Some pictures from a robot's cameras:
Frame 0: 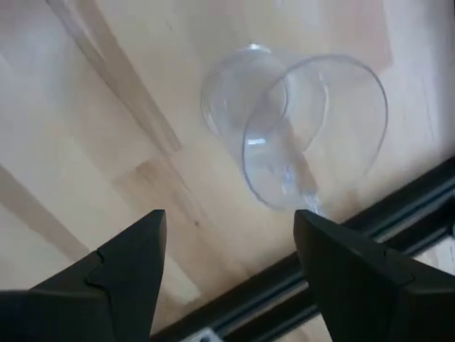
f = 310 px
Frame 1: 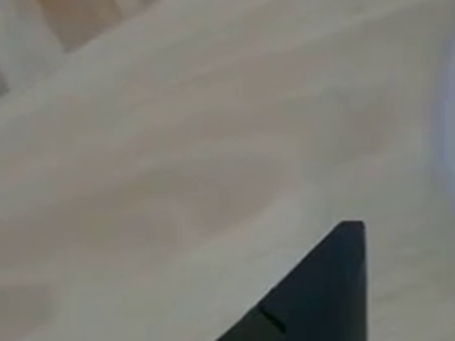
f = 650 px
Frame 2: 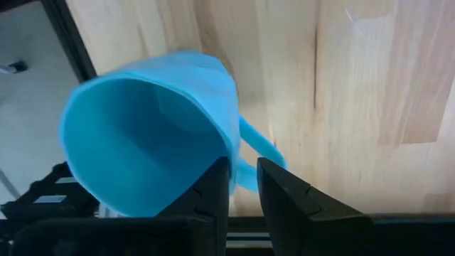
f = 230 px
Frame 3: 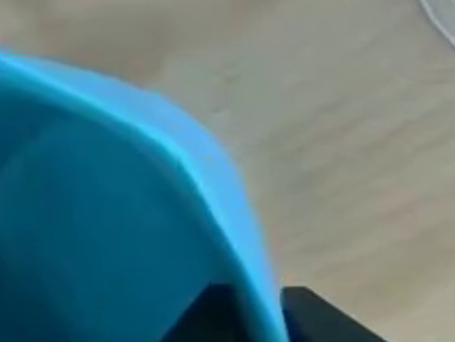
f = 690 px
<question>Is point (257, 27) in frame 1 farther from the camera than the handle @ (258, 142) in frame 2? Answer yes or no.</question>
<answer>Yes.</answer>
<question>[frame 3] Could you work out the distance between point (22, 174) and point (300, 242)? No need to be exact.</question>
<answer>73 mm.</answer>
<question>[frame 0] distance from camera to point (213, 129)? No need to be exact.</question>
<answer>215 mm.</answer>
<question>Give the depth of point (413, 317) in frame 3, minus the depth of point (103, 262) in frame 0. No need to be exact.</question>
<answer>120 mm.</answer>
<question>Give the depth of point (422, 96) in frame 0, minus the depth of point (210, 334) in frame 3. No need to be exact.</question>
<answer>172 mm.</answer>
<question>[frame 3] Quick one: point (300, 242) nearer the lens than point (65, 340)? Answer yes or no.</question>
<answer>No.</answer>
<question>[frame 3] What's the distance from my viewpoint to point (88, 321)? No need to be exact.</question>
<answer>160 mm.</answer>
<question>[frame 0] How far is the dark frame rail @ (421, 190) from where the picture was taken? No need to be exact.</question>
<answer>287 mm.</answer>
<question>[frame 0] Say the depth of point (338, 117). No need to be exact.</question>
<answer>242 mm.</answer>
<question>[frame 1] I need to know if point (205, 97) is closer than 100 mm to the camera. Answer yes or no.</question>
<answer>No.</answer>
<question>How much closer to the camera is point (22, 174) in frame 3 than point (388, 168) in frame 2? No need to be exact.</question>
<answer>51 mm.</answer>
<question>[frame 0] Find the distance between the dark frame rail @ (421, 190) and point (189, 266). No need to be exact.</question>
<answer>218 mm.</answer>
